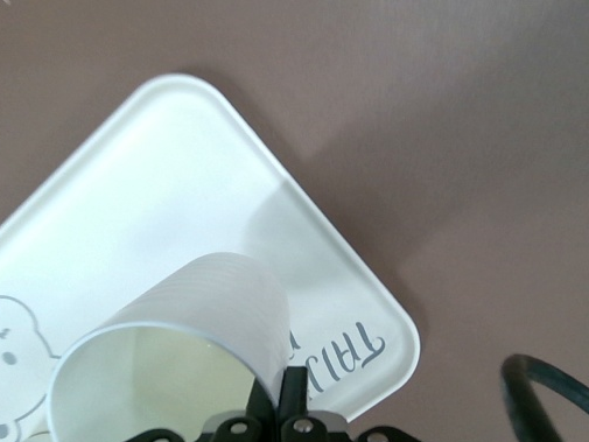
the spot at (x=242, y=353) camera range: 0.13 meters.
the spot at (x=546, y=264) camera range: 0.25 meters.
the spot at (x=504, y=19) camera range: 0.23 meters.
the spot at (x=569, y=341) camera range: 0.26 meters.
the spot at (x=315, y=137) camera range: 0.25 meters.
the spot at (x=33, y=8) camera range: 0.25 meters.
